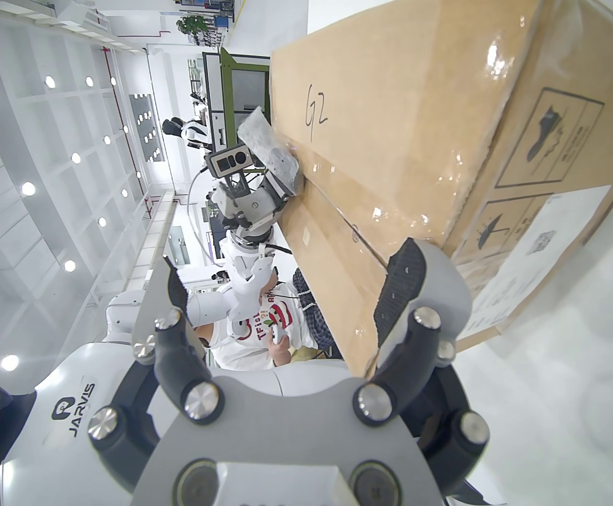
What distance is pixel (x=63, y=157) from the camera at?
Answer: Approx. 4.0 meters.
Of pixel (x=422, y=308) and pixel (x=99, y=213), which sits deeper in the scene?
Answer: Pixel (x=99, y=213).
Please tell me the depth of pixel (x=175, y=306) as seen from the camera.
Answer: Approx. 0.1 meters.
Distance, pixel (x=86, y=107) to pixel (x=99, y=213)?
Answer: Approx. 2.3 meters.
